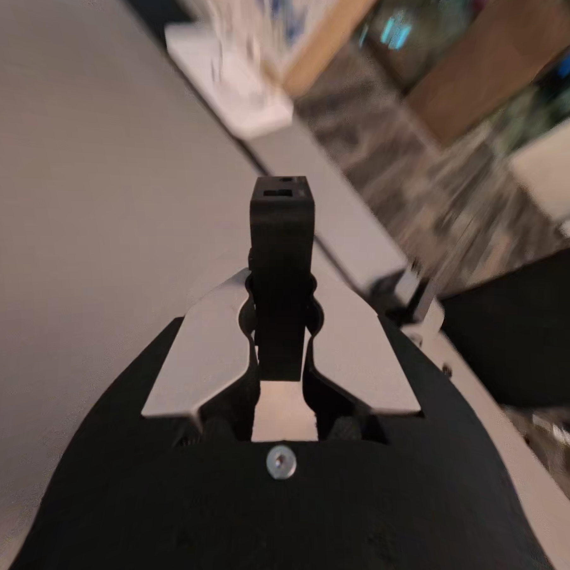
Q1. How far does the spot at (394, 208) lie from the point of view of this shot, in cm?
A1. 178.5 cm

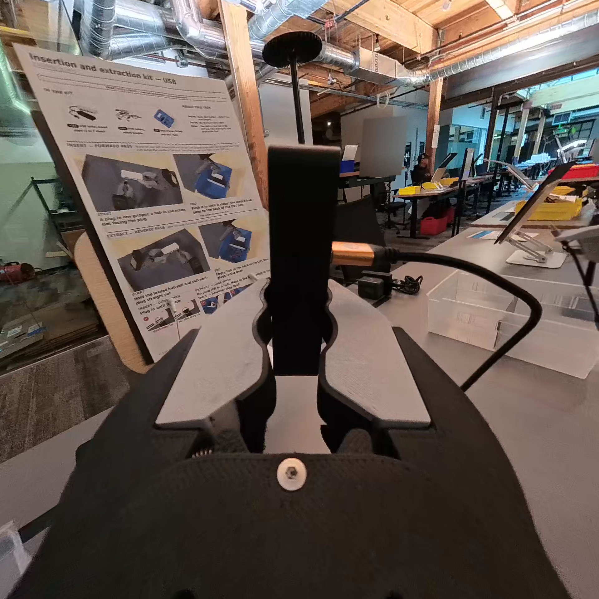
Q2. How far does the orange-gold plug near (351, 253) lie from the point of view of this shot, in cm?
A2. 10.5 cm

